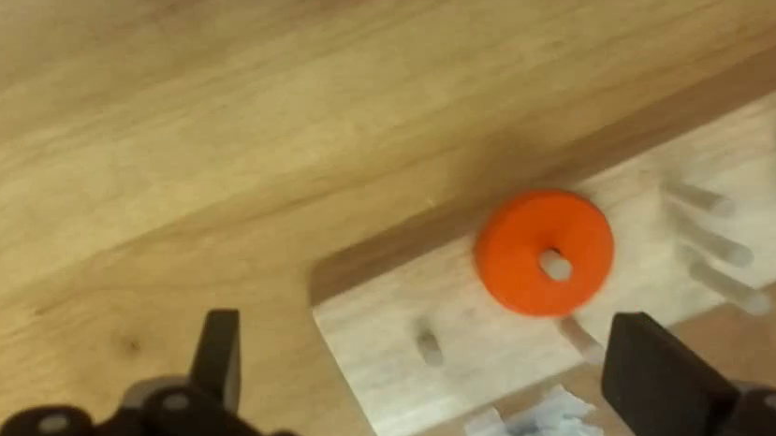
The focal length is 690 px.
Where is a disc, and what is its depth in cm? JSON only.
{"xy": [538, 290], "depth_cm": 19.5}
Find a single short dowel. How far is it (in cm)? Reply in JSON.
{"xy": [430, 349], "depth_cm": 20.9}
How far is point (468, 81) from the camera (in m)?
0.197
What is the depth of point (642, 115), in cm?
20.0
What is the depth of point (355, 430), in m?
0.231
